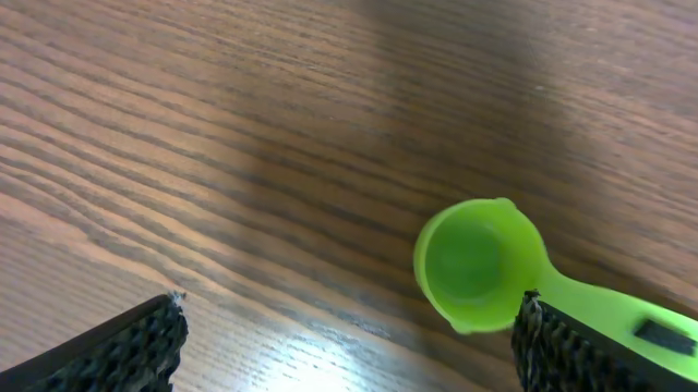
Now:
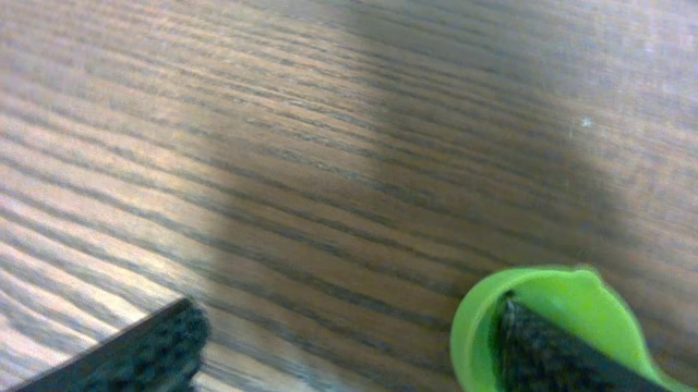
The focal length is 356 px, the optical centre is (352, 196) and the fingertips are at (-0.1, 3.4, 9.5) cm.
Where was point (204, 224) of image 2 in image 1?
[239, 164]
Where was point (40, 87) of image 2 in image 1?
[102, 52]
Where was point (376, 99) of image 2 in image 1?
[376, 67]
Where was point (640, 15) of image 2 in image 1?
[587, 2]
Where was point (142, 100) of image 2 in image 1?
[187, 64]
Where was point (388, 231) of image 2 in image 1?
[383, 169]
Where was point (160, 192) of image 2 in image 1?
[204, 138]
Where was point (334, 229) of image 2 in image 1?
[341, 167]
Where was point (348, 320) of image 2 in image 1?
[352, 236]
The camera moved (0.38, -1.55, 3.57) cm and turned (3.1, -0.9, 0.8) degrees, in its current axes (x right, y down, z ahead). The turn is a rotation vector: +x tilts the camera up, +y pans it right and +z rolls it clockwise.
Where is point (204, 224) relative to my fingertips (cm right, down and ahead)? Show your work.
Same point in image 1: (239, 164)
Lens distortion: small
With the camera's turn undone = (239, 164) rotated by (-3.1, 0.9, -0.8) degrees = (245, 185)
Shift in x = 245 - 204 = 41 px
Pixels from centre = 245 - 352 = -107 px
Depth = (focal length * move right - pixels from centre * move ahead) / shift = (356 * 0.38 - (-107) * 3.57) / 41 = (135.28 - (-381.99)) / 41 = 517.27 / 41 = 12.6 cm
Right of the camera = (x - centre x) * depth / focal length = (204 - 352) * 12.6 / 356 = -5.2 cm
Down from the camera = (y - centre y) * depth / focal length = (224 - 196) * 12.6 / 356 = 1.0 cm
From the fingertips = (right, down, depth) - fingertips = (-5.2, 1.0, 12.6) - (-0.1, 3.4, 9.5) = (-5.1, -2.4, 3.1) cm
Between the fingers? no
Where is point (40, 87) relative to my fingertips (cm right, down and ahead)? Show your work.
Same point in image 1: (102, 52)
Lens distortion: small
With the camera's turn undone = (102, 52) rotated by (-3.1, 0.9, -0.8) degrees = (113, 79)
Shift in x = 113 - 40 = 73 px
Pixels from centre = 113 - 352 = -239 px
Depth = (focal length * move right - pixels from centre * move ahead) / shift = (356 * 0.38 - (-239) * 3.57) / 73 = (135.28 - (-853.23)) / 73 = 988.51 / 73 = 13.5 cm
Right of the camera ~ -12.0 cm
Down from the camera ~ -4.2 cm
From the fingertips = (right, down, depth) - fingertips = (-12.0, -4.2, 13.5) - (-0.1, 3.4, 9.5) = (-11.9, -7.6, 4.0) cm
Between the fingers? no
